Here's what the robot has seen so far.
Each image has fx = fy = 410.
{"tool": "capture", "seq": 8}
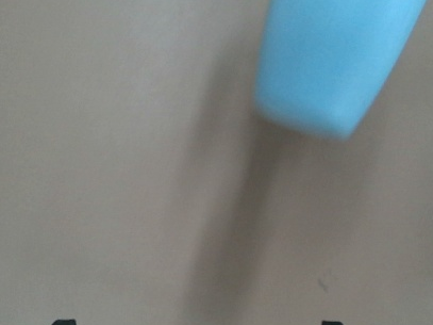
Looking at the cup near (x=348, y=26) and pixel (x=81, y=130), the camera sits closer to the cup near (x=348, y=26).
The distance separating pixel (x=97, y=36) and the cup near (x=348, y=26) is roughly 36cm.
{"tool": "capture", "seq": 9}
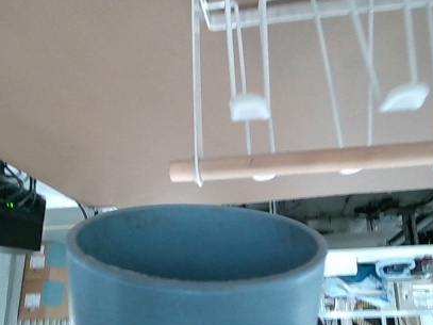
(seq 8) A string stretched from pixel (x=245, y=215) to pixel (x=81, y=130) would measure 23cm.
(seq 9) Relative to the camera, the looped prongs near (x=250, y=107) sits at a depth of 22cm.
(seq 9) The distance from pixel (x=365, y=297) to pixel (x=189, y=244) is 224cm.
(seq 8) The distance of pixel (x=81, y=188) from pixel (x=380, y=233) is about 41cm.
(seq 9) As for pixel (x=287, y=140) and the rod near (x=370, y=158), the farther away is pixel (x=287, y=140).
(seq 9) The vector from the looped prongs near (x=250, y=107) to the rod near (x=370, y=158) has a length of 8cm.
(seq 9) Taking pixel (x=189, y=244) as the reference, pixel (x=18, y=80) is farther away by 32cm.
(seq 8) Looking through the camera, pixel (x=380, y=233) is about 57cm away.
